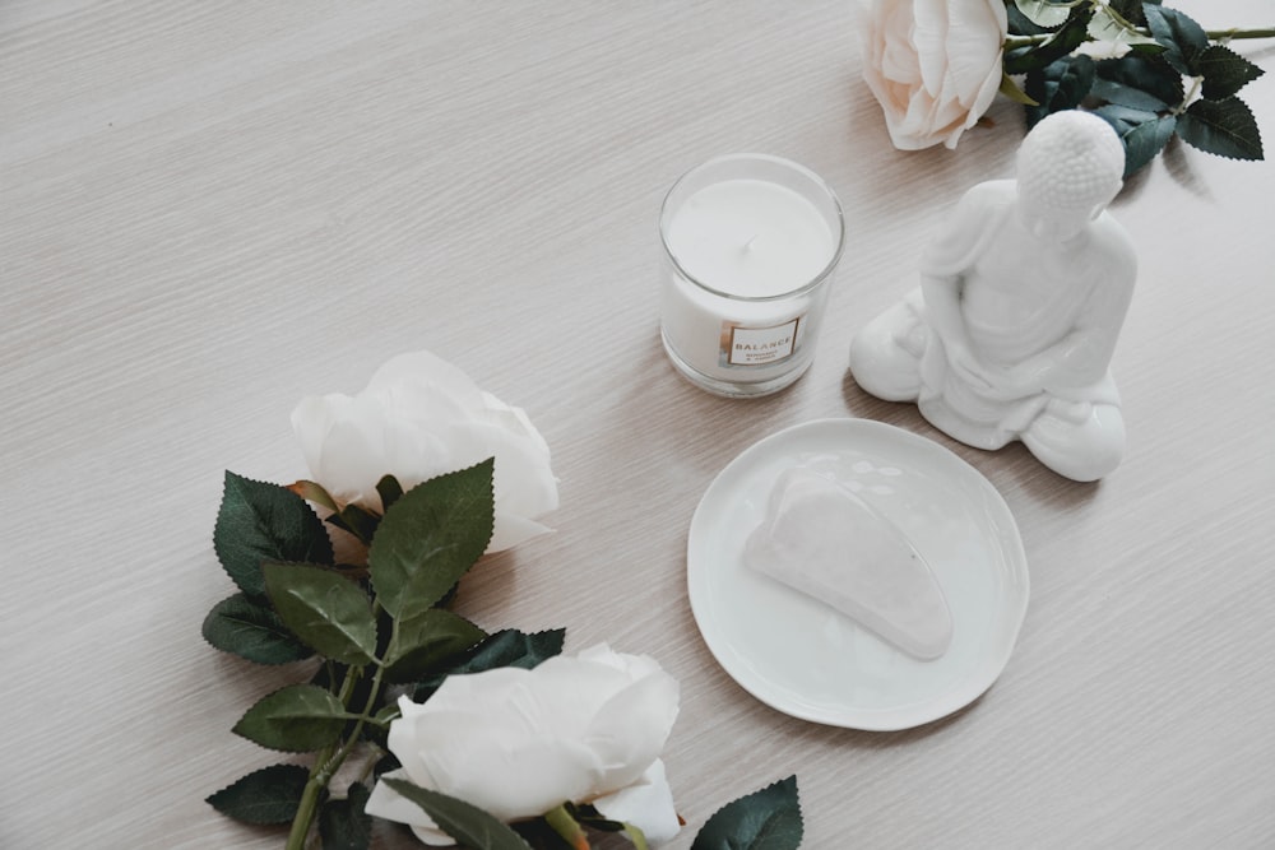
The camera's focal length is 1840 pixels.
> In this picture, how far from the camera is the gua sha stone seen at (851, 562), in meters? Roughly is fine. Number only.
0.69
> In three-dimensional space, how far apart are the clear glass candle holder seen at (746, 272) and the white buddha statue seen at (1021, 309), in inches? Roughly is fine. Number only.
4
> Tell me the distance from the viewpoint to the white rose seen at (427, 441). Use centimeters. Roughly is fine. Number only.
65
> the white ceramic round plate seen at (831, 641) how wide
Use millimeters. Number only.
128
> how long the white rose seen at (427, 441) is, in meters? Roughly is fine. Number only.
0.09
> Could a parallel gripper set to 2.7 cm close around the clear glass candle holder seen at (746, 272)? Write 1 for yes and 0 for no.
0
